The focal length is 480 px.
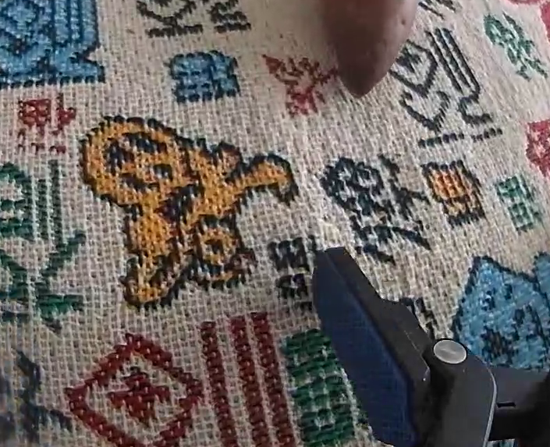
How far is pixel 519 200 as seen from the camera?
16.3 centimetres

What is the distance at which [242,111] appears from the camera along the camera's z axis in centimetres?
14.5

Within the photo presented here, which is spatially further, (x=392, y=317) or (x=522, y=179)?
(x=522, y=179)

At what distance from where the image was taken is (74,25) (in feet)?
0.470

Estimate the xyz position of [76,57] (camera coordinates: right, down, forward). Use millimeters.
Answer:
(-63, -53, 139)

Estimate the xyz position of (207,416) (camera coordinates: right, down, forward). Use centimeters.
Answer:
(-1.4, 4.7, 11.0)

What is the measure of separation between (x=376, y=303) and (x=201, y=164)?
0.066 metres

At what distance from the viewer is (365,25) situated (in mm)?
145

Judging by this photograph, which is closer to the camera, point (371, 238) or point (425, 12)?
point (371, 238)

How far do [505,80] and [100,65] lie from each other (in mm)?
166

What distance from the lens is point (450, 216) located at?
0.151 m

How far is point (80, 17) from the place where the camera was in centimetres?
14.5

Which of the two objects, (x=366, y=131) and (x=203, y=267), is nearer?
(x=203, y=267)

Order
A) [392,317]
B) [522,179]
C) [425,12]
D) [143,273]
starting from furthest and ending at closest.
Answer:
[425,12] > [522,179] > [143,273] > [392,317]

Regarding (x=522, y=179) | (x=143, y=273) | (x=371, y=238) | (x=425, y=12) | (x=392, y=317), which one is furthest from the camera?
(x=425, y=12)

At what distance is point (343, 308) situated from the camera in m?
0.105

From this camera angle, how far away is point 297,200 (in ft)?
0.452

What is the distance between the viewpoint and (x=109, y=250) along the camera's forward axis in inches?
4.68

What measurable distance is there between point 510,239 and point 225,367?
0.105 metres

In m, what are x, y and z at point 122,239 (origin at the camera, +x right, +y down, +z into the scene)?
(-0.039, 0.005, 0.121)

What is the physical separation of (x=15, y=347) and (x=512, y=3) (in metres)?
0.267

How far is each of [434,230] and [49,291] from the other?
0.368 ft

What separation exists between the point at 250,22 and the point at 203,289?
0.097 metres
